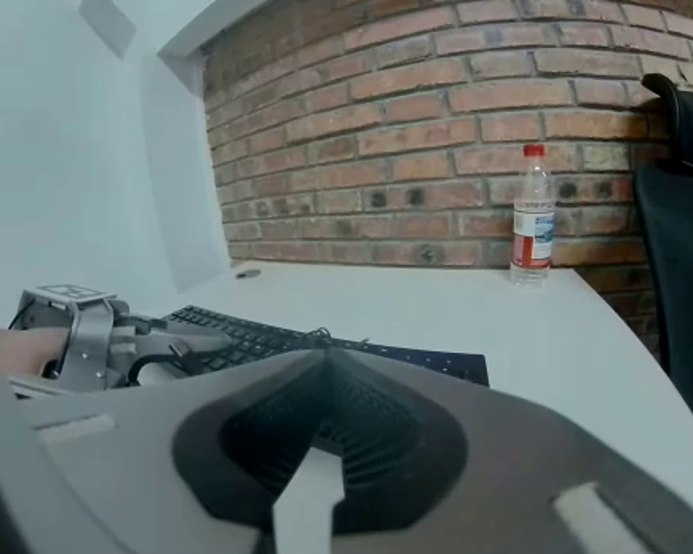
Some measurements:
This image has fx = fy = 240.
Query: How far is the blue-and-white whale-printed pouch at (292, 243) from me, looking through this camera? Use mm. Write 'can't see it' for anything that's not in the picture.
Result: can't see it
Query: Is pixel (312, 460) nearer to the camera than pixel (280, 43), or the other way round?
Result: Pixel (312, 460) sits closer.
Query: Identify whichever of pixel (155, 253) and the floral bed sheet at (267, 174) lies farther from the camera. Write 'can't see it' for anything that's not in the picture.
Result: can't see it
